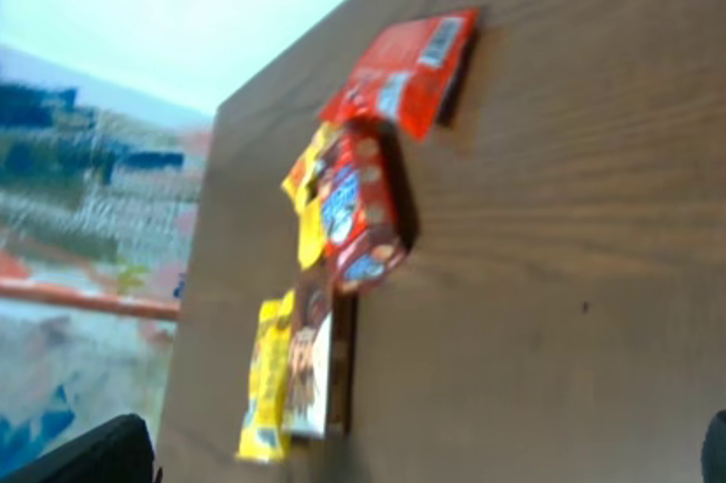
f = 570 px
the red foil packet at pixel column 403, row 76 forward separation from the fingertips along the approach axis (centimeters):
40.1
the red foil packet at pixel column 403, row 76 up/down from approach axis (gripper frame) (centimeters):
0.8 up
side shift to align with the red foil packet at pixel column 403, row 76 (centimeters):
1.6 to the left
